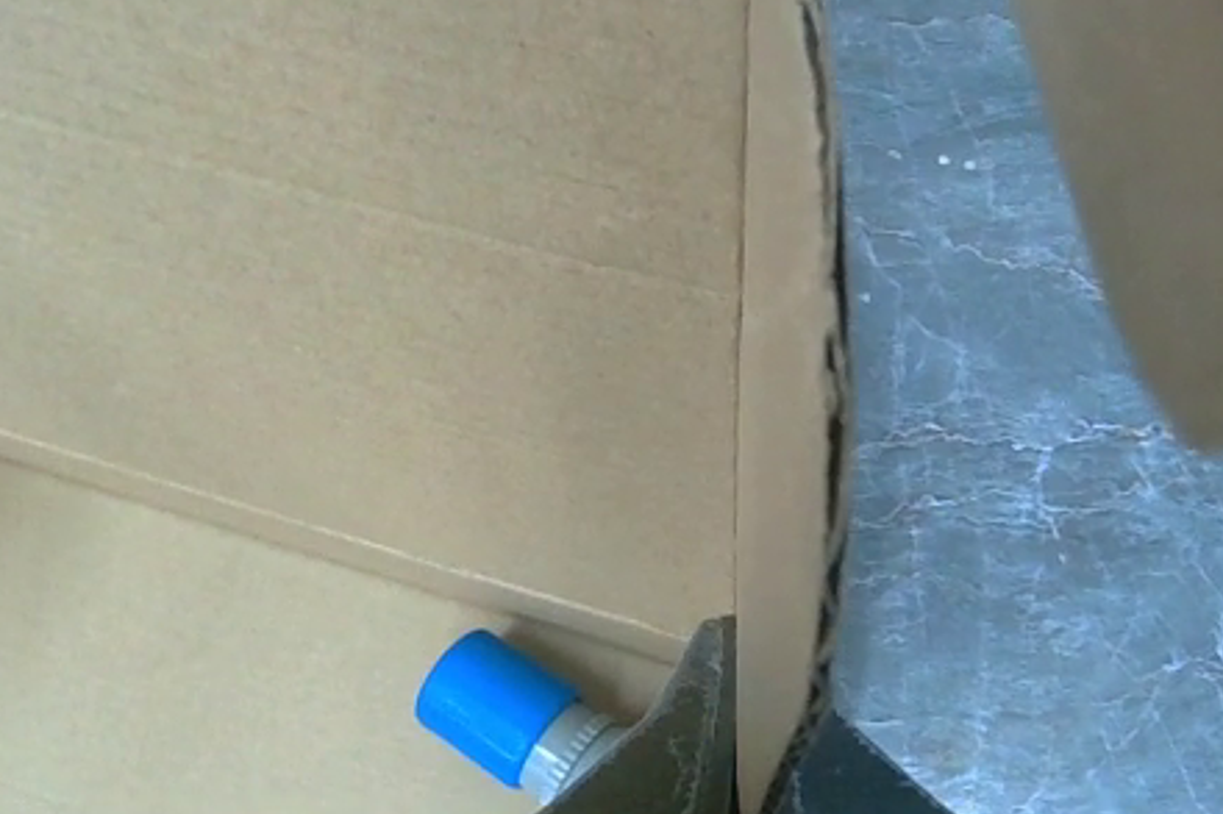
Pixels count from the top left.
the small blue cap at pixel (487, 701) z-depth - 25 centimeters
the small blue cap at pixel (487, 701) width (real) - 3 centimeters
